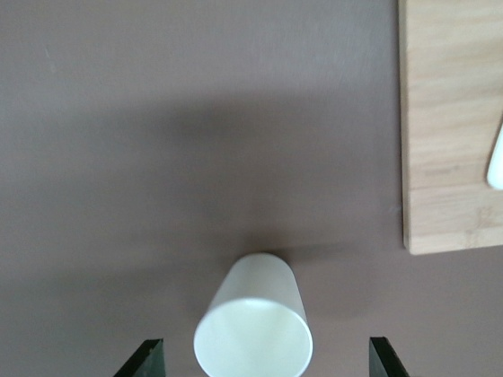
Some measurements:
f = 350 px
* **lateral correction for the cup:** Left: 0.6 in
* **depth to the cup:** 10.3 in
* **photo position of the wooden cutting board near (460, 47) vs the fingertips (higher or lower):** Higher
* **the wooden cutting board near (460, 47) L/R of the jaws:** Right
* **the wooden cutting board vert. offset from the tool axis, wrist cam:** Up: 6.3 in
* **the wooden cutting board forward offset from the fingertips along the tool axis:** 2.9 in
